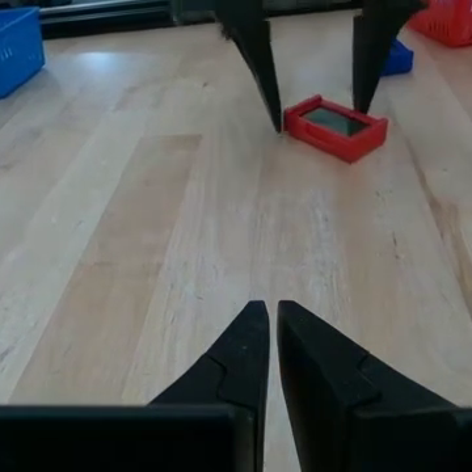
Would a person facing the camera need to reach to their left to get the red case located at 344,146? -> yes
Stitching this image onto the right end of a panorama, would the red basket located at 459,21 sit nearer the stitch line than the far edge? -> no
